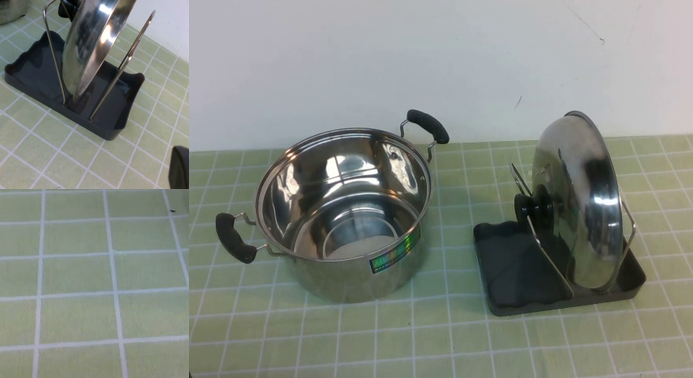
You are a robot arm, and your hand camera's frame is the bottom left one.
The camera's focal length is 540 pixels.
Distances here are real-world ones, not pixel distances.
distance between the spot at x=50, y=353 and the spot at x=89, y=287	6.3 cm
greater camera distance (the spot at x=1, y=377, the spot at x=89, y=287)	the spot at x=89, y=287
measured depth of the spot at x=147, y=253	40.6 cm
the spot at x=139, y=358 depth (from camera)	33.0 cm
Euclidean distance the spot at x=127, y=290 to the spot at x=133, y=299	1.0 cm
